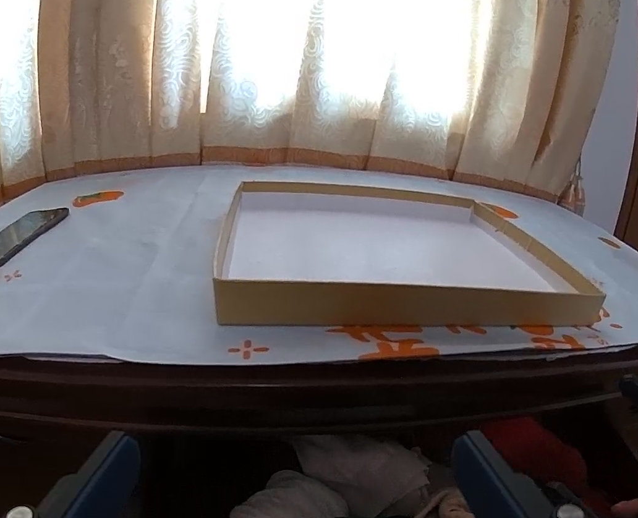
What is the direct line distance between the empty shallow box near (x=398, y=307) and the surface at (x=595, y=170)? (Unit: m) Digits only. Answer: 0.915
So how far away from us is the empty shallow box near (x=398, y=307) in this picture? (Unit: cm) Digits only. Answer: 21.5
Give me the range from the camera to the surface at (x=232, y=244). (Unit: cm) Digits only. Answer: 30.8
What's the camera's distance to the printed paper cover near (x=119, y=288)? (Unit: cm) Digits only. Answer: 23.1
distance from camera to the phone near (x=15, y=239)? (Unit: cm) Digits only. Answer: 30.3
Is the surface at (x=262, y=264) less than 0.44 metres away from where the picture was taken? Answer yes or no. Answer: yes
